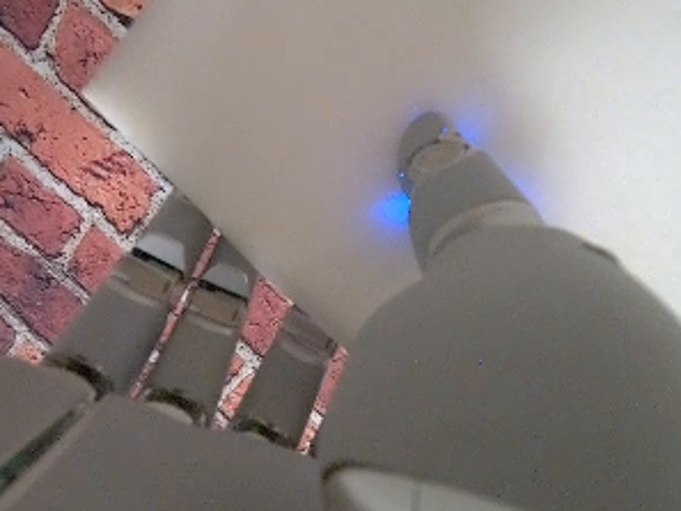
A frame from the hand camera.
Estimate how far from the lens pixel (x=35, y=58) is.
Somewhere near 17.6 inches.
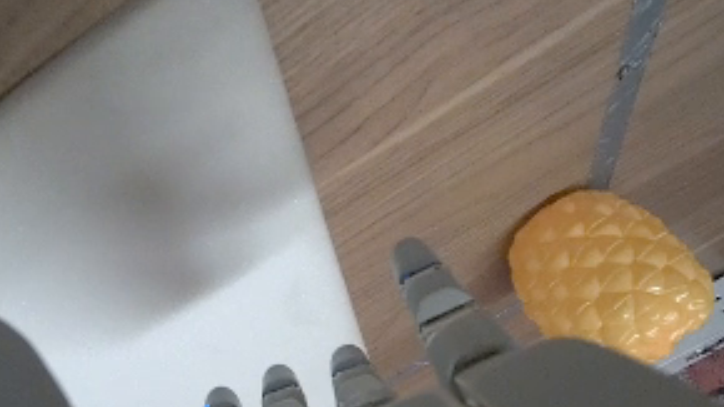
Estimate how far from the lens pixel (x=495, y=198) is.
Somewhere near 14.2 inches.
